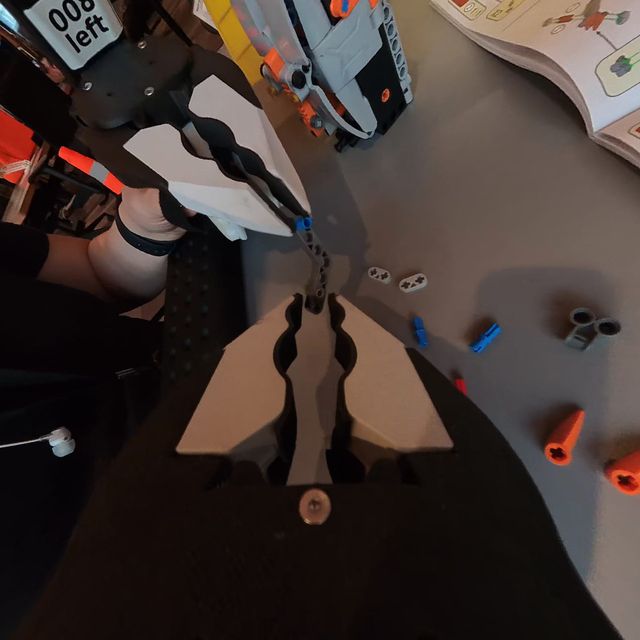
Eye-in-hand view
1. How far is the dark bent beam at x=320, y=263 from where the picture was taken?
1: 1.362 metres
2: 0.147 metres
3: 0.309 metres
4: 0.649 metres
2
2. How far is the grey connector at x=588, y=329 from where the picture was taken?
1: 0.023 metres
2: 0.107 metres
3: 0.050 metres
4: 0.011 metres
2
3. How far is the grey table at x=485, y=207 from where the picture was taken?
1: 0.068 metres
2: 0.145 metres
2
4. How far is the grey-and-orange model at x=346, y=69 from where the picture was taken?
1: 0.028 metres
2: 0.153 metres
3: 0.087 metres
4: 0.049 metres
2
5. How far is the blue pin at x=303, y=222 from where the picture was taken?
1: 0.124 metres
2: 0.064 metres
1
